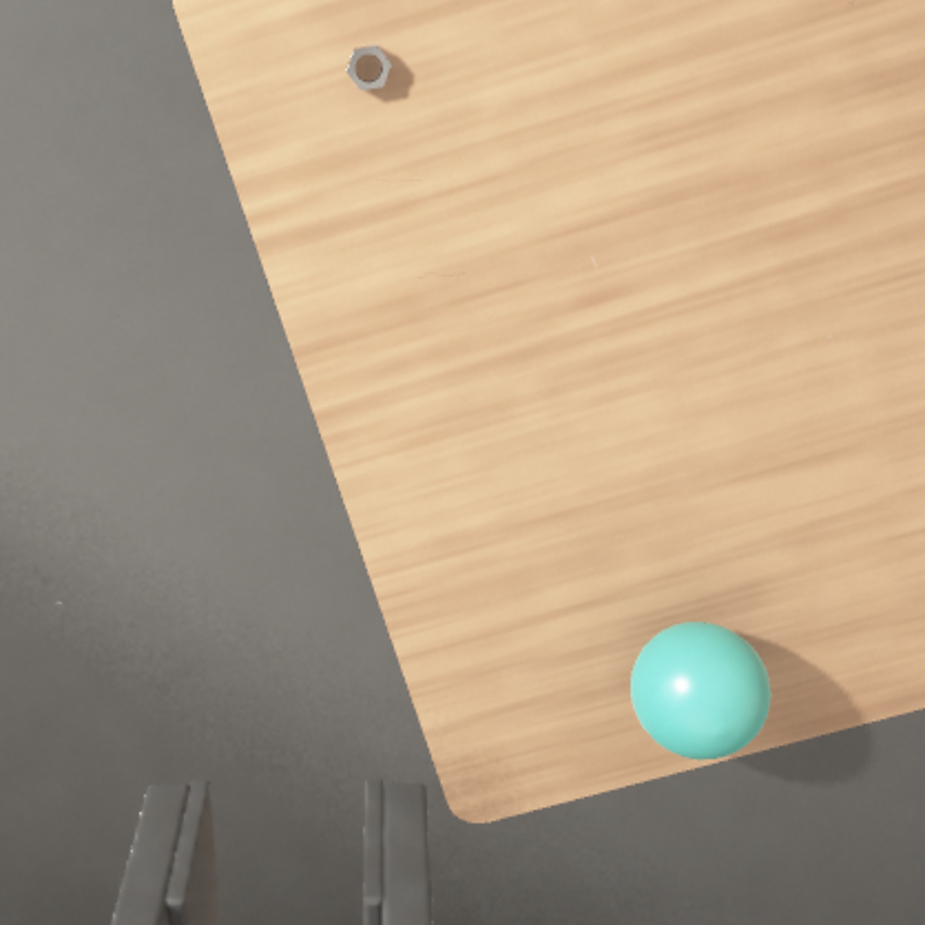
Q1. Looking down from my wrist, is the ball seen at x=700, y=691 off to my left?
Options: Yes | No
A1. No

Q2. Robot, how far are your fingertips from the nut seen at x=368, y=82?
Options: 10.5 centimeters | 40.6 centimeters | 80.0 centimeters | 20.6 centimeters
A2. 20.6 centimeters

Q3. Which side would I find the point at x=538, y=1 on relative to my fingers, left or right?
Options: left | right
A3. right

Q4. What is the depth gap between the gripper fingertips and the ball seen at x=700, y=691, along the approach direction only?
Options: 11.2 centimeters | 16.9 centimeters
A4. 16.9 centimeters

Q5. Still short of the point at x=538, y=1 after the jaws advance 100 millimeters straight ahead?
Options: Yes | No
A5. Yes

